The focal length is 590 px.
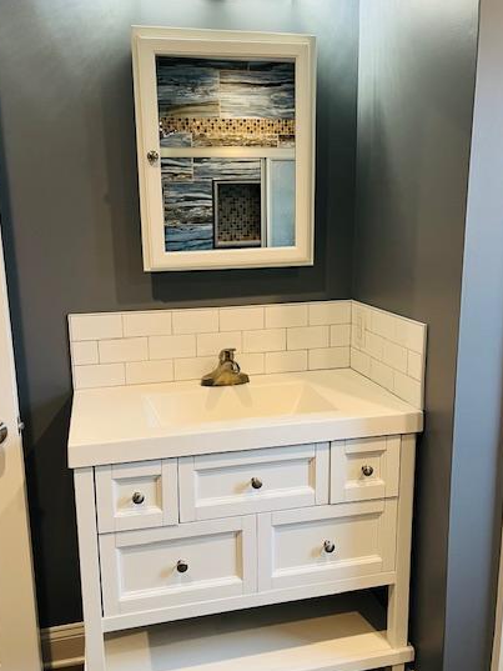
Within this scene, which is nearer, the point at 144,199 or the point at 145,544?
the point at 145,544

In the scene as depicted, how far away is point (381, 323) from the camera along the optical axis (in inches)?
72.4

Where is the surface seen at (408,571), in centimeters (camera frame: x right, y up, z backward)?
(45, -68, -170)

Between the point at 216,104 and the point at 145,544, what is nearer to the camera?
the point at 145,544

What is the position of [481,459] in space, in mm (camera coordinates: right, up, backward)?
(592, -319, -1530)

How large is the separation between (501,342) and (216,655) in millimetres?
1174

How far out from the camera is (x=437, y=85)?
4.90 ft

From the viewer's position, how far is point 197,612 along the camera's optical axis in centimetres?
156

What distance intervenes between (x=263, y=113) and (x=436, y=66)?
1.78ft

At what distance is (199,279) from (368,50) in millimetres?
889

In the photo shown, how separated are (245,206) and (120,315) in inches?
20.7

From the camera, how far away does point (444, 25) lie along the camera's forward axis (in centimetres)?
145

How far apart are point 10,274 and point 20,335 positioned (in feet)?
0.62

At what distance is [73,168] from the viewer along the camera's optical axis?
5.78 ft

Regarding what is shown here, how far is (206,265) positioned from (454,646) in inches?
50.9

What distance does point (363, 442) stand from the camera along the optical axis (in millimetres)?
1601

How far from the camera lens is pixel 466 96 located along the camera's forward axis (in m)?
1.38

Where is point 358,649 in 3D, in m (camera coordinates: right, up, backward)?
(0.31, -0.91, -1.72)

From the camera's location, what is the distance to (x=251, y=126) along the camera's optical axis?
183 cm

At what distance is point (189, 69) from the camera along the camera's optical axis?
69.1 inches
